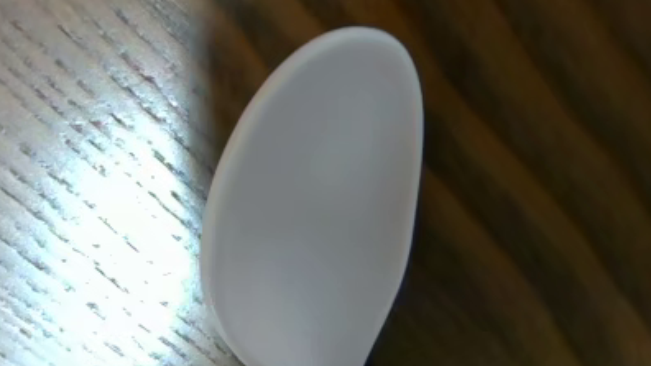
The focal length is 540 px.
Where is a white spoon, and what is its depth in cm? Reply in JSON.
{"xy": [314, 189], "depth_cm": 7.6}
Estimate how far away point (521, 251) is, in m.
0.085
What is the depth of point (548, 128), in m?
0.076
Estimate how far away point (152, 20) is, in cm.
7.1
